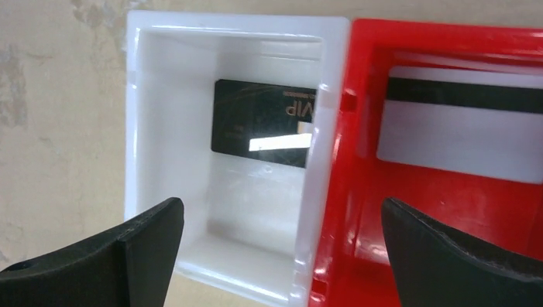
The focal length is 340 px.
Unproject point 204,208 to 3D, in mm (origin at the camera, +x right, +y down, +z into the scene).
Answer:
(-55, 45, 275)

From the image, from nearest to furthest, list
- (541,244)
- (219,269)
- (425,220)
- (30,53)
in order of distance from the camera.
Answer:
(425,220)
(541,244)
(219,269)
(30,53)

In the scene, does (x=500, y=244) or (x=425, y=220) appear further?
(x=500, y=244)

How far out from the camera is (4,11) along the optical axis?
339 millimetres

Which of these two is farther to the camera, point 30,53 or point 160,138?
point 30,53

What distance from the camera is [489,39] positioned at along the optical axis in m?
0.129

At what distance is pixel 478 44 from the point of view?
0.428 feet

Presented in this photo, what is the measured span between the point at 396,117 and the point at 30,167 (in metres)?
0.364

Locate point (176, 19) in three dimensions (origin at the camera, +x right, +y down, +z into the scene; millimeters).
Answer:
(-48, -68, 175)

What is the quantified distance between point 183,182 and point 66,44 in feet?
0.608

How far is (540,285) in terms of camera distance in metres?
0.054

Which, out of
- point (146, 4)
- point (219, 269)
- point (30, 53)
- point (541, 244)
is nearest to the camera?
point (541, 244)

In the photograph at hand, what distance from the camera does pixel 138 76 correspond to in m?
0.188

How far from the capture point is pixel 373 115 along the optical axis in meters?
0.189

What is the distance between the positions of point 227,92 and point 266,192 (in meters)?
0.080

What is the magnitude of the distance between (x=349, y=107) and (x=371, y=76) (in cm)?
2.0

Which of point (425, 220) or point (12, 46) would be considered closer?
point (425, 220)

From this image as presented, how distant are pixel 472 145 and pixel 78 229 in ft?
1.170

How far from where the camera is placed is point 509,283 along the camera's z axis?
2.43 inches

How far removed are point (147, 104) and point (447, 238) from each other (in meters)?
0.167

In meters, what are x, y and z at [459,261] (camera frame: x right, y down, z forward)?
(0.047, 0.027, 0.080)

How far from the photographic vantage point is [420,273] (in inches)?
4.08

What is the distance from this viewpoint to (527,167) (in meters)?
0.186
